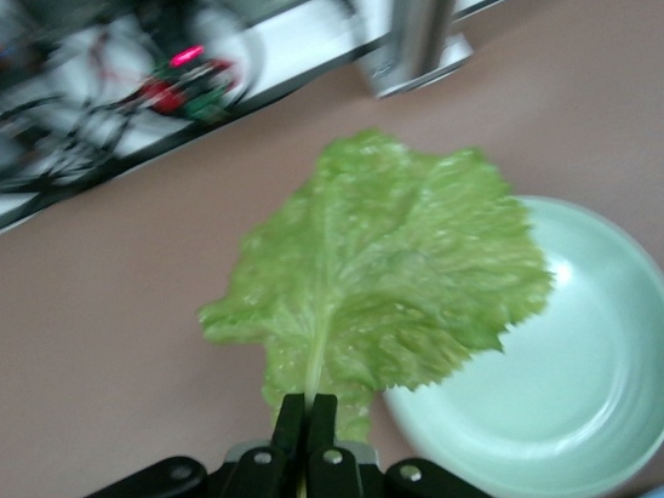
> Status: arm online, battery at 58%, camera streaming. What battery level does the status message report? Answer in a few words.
58%
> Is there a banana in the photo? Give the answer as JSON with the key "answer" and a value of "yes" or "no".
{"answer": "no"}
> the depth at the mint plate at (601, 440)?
about 11.6 inches
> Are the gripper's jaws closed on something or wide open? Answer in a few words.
Closed on something
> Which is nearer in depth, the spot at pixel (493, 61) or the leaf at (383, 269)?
the leaf at (383, 269)
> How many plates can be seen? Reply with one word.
One
